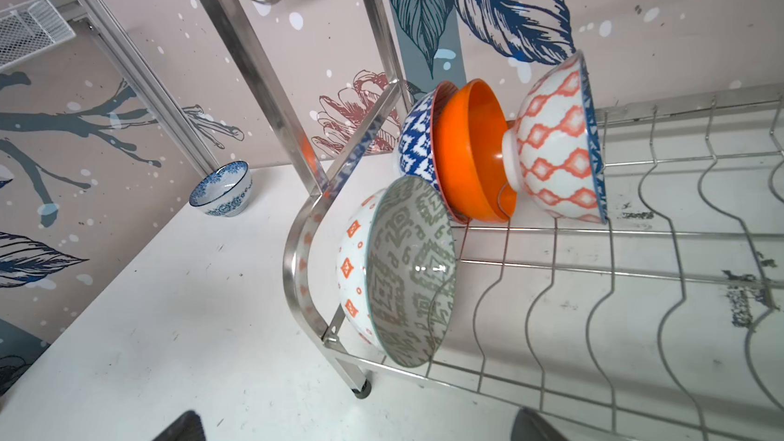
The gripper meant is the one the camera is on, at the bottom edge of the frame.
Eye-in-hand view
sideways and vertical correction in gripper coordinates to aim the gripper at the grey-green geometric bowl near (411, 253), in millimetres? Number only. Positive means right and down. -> 47, 35
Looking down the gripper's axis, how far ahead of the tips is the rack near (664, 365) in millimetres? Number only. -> 89
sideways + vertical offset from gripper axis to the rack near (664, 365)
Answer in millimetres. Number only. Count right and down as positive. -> 207, 73
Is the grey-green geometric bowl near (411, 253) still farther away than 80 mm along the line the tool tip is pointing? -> yes
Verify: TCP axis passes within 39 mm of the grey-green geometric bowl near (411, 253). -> no
